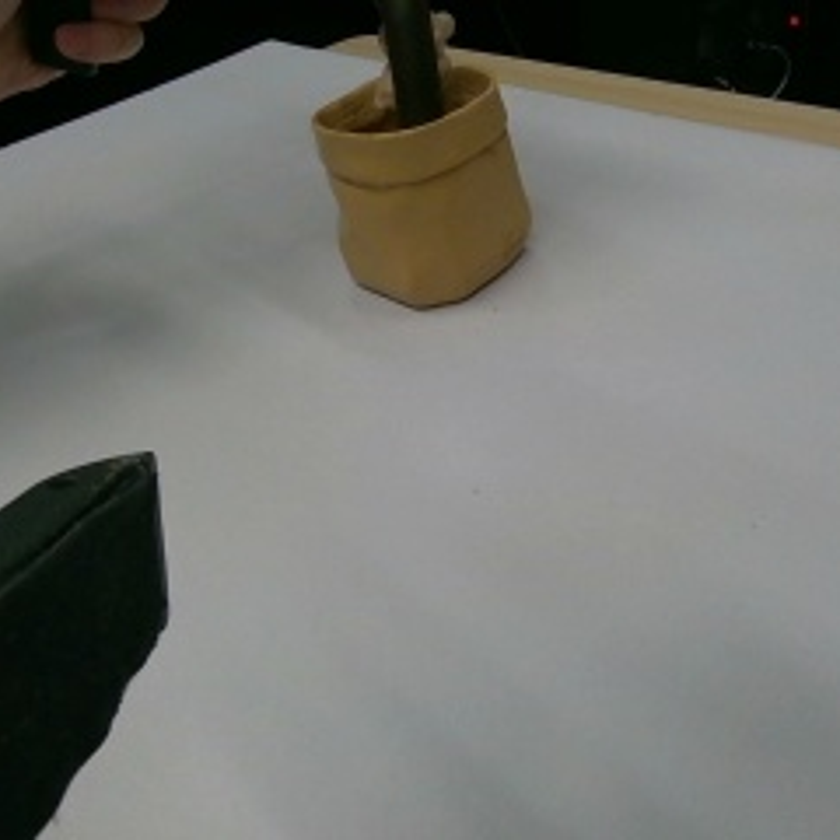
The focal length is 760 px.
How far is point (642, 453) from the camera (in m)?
0.245
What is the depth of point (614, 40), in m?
1.365
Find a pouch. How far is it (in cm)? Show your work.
Location: (425, 194)
Opposite edges: (342, 206), (515, 164)
Apparent span = √((515 − 342)² + (206 − 164)²) = 178 px
Actual span ≈ 7.4 cm
Depth = focal length × actual span / apparent span = 760 × 7.4 / 178 = 31.6 cm
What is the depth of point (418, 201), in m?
0.291
